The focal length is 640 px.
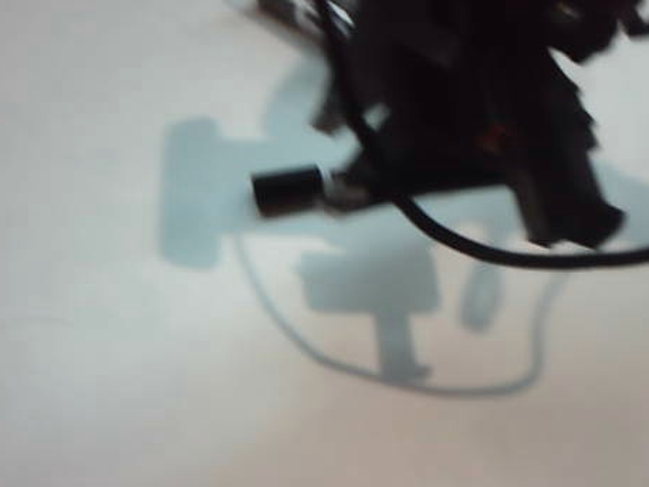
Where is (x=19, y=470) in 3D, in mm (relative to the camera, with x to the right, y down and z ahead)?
(-111, 84, 244)

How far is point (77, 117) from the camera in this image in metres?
0.331

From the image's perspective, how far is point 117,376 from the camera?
264 millimetres

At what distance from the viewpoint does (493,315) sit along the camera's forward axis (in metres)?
0.284

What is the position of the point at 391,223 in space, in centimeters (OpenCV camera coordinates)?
(3.2, -1.0, 30.7)

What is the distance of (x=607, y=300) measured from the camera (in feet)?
0.953

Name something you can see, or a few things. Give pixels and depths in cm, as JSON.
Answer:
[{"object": "lone marker", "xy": [291, 192], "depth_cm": 29.8}]

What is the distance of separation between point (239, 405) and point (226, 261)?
66 mm

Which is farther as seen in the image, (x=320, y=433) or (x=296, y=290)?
(x=296, y=290)

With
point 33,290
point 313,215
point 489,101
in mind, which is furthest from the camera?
point 313,215

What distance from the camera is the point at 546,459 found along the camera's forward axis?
25.2cm

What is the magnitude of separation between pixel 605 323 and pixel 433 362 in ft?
0.275

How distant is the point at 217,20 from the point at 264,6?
27mm

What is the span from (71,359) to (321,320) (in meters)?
0.101

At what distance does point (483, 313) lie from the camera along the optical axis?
284 millimetres

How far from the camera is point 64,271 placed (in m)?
0.287

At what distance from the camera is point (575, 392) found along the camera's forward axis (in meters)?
0.267

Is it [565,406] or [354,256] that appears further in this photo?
[354,256]
